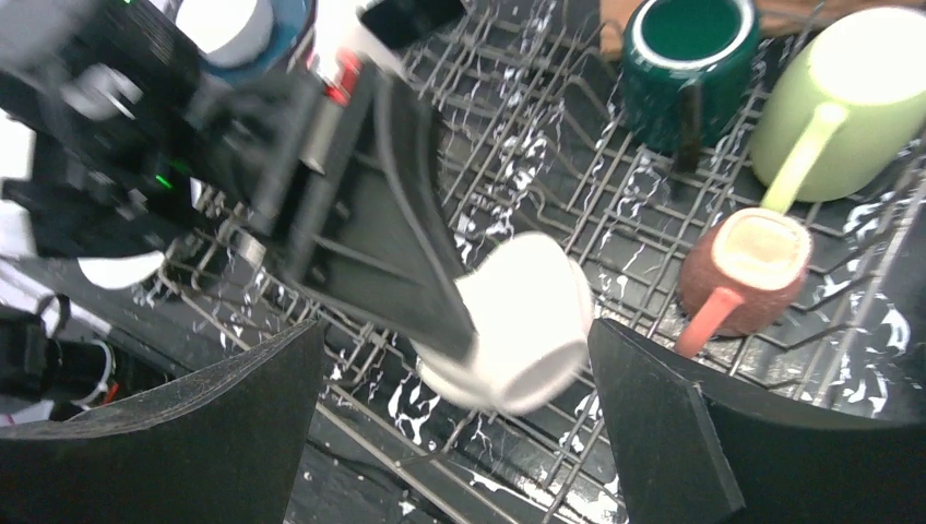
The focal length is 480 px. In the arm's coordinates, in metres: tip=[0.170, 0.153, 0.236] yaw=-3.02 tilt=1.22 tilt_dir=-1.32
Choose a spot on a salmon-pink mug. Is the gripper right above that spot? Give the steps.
Salmon-pink mug: pixel (744, 266)
Going straight down, the gripper lands at: (563, 382)
Error right in the image ~ 0.113 m
Error up in the image ~ 0.049 m
Image right, in the arm's axes = (cos(yaw), sin(yaw)) = (cos(-3.02), sin(-3.02)) = (-0.993, -0.121)
Image up, in the arm's axes = (-sin(yaw), cos(yaw)) = (0.121, -0.993)
Move = error right * image right + error up * image up = 0.113 * (-0.993, -0.121) + 0.049 * (0.121, -0.993) = (-0.106, -0.062) m
Target = tip + move = (0.170, 0.153) + (-0.106, -0.062) = (0.064, 0.091) m
Length of the move = sqrt((-0.106)**2 + (-0.062)**2) = 0.123 m
Lined up (within 0.02 m)? 0.123 >= 0.02, so no
